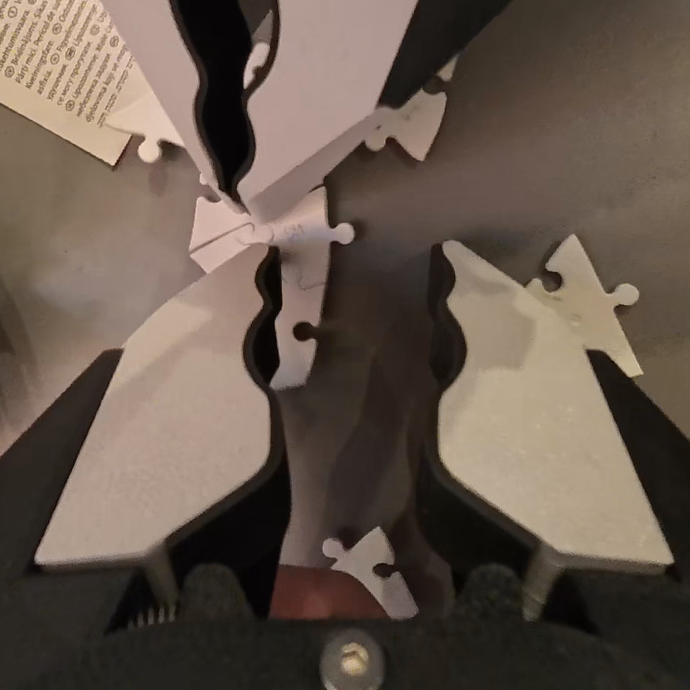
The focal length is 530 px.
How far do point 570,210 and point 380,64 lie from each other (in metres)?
0.084

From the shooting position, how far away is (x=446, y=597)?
15.8 cm

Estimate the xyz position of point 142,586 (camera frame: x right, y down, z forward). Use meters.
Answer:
(-0.023, 0.027, 0.065)

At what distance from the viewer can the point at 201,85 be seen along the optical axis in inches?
3.71

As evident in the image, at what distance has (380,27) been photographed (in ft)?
0.232

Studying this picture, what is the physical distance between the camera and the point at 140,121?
0.143m

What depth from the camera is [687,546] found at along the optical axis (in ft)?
0.211

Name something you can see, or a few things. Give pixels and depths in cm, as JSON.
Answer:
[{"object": "grey worktop", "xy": [581, 103], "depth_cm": 13.4}]

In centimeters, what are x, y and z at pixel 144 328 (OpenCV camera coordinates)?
(-3.6, -0.4, 9.7)

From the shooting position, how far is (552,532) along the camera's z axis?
0.066 m

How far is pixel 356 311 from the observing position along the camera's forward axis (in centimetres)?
14.7

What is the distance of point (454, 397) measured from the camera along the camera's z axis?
8.3 cm
